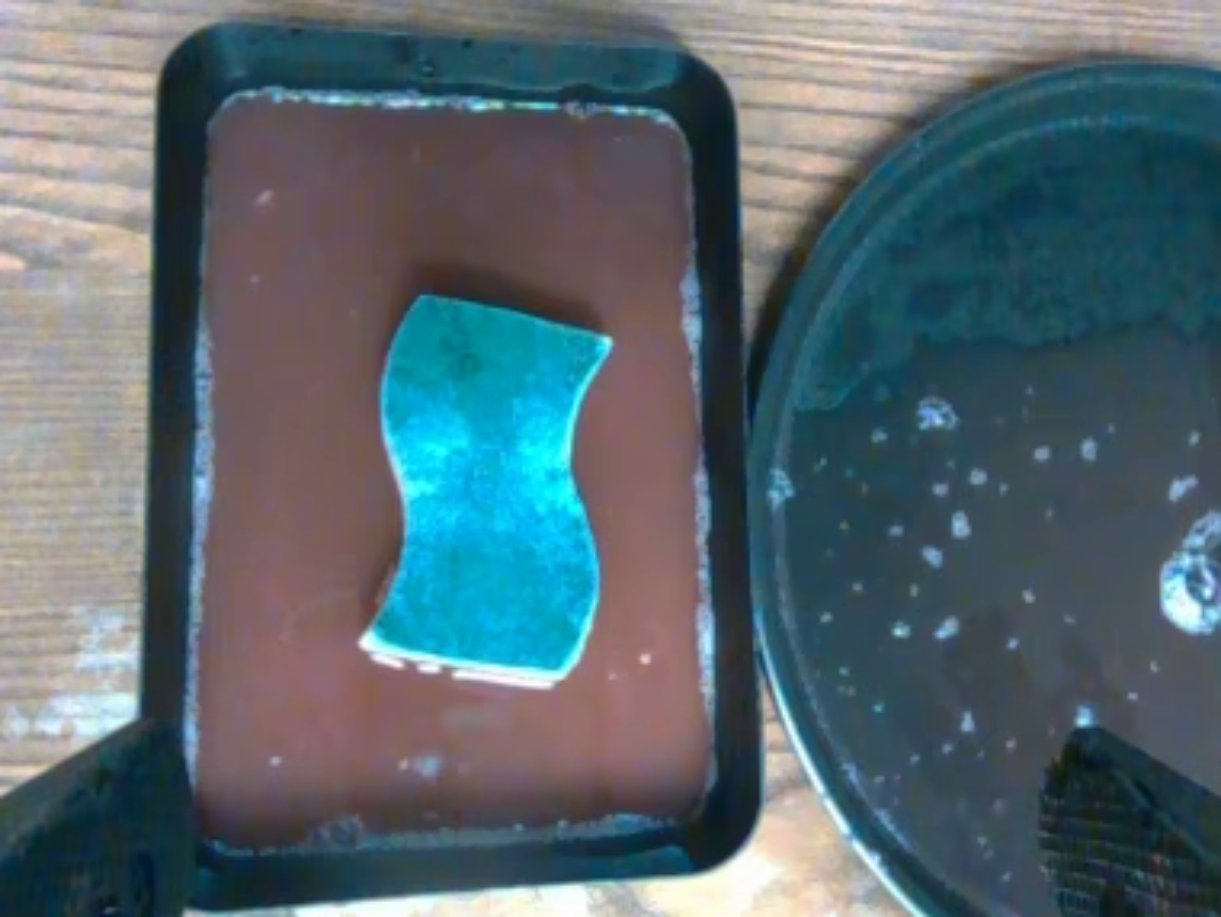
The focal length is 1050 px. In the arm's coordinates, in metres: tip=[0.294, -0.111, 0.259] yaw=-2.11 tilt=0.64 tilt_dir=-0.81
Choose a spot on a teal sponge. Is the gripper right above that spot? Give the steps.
Teal sponge: at (491, 485)
Where the gripper would land: (464, 637)
Offset right in the picture ≈ 0.007 m
Offset up in the picture ≈ 0.049 m
Picture right, in the arm's axes = (cos(yaw), sin(yaw)) = (cos(-2.11), sin(-2.11)) = (-0.513, -0.858)
Picture up, in the arm's axes = (-sin(yaw), cos(yaw)) = (0.858, -0.513)
Move = offset right × picture right + offset up × picture up = 0.007 × (-0.513, -0.858) + 0.049 × (0.858, -0.513) = (0.038, -0.031) m
Target = tip + move = (0.294, -0.111) + (0.038, -0.031) = (0.332, -0.142) m
Length of the move = √(0.038² + (-0.031)²) = 0.049 m
Lined up (within 0.02 m)? 0.049 ≥ 0.02, so no
